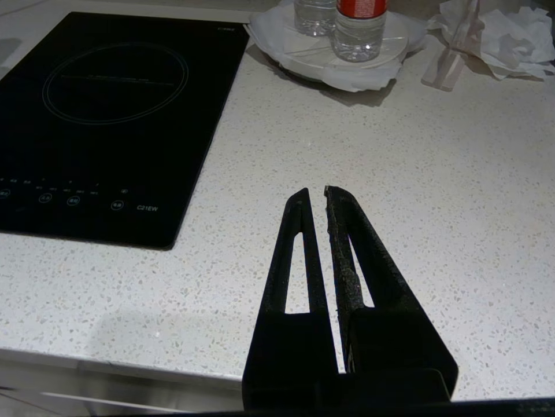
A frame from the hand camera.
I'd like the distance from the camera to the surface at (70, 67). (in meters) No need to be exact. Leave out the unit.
0.54
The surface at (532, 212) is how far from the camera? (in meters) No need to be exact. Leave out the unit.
0.37
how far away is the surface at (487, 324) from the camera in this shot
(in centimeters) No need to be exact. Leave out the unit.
31
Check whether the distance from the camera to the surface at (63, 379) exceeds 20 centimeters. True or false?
true
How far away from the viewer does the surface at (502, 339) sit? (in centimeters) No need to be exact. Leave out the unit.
30
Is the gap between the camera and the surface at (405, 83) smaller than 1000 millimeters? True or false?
true
